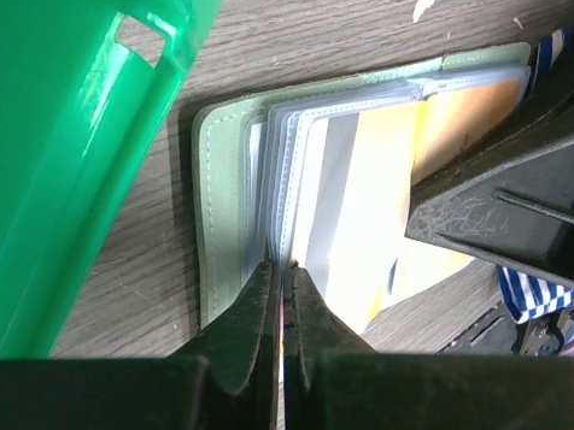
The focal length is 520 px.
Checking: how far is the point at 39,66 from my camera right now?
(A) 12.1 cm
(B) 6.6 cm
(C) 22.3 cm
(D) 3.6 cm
(B) 6.6 cm
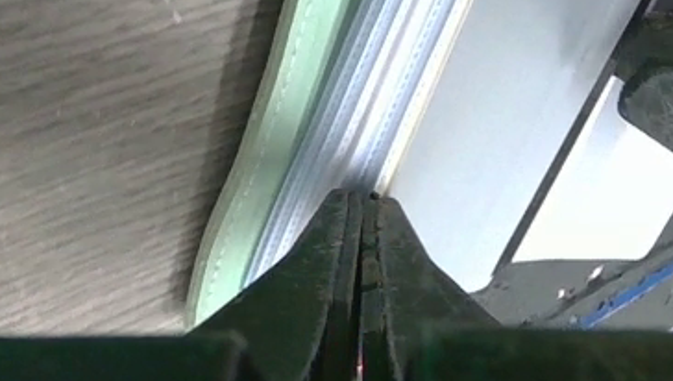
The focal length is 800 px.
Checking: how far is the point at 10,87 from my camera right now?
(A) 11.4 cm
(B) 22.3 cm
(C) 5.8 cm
(A) 11.4 cm
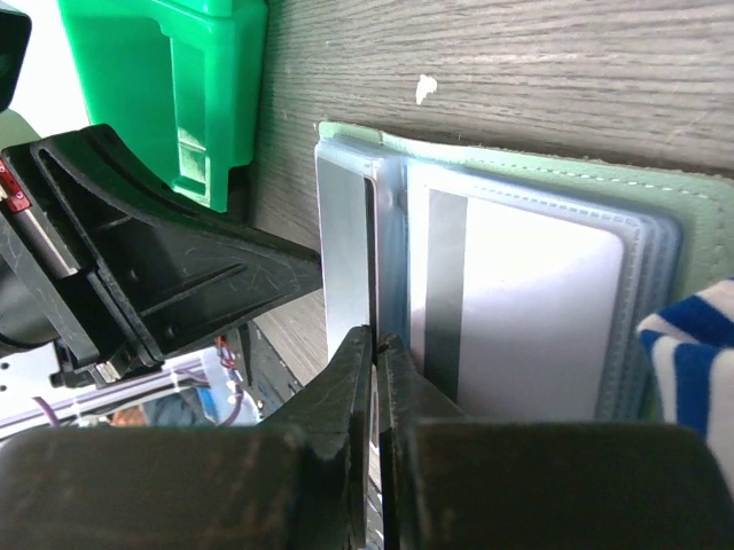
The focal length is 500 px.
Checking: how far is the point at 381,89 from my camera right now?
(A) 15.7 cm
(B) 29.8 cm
(A) 15.7 cm
